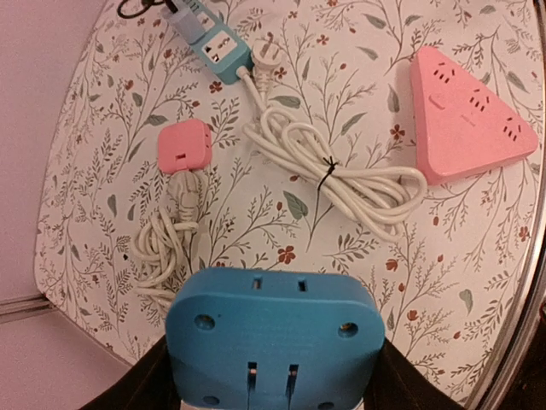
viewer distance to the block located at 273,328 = 7.7 centimeters
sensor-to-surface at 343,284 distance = 8.5 centimeters
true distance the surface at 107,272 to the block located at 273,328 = 37.0 centimeters
